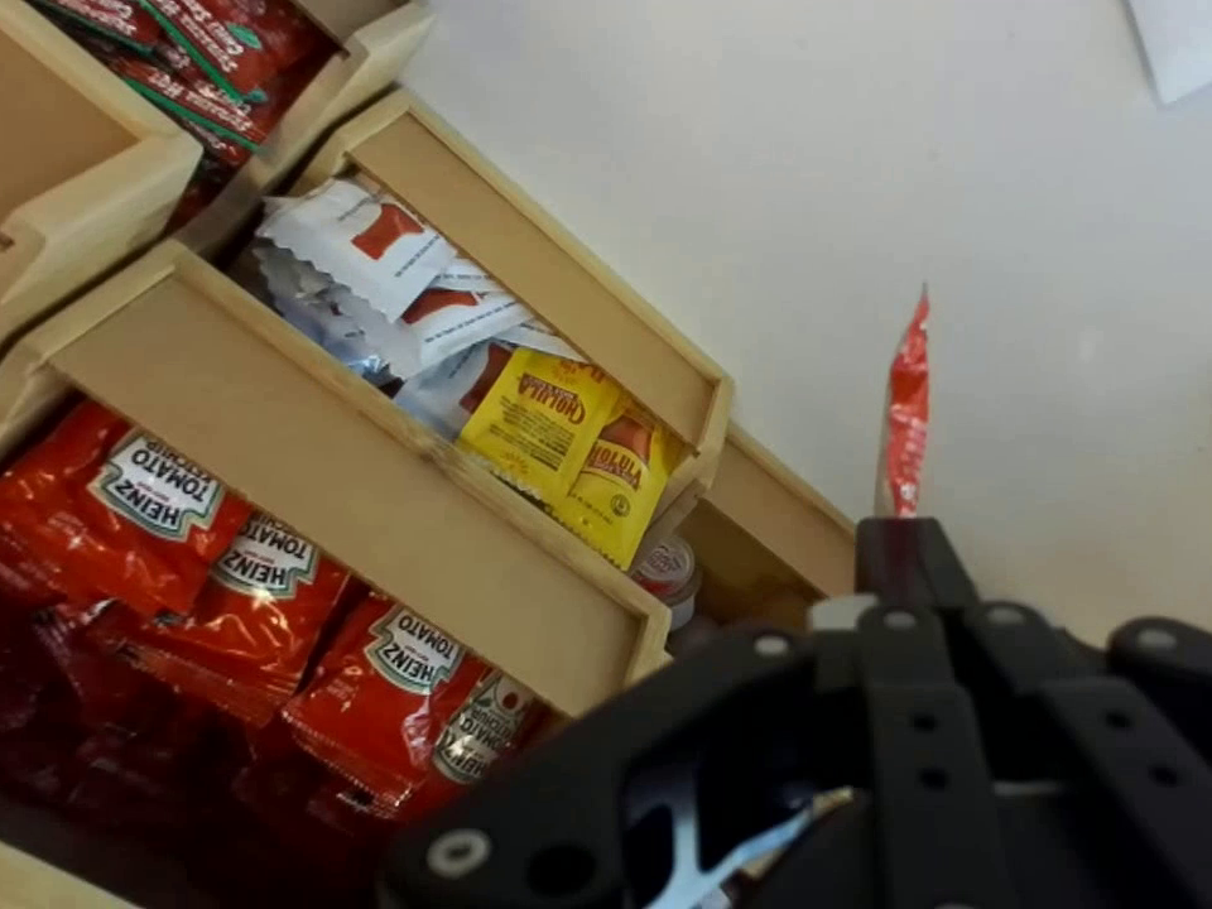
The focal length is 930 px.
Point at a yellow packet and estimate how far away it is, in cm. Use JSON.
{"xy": [533, 427], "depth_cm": 31.0}
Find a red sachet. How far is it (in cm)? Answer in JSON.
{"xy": [111, 509], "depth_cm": 20.3}
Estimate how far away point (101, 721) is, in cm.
25.2
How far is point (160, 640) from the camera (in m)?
0.22
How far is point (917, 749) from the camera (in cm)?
9.3
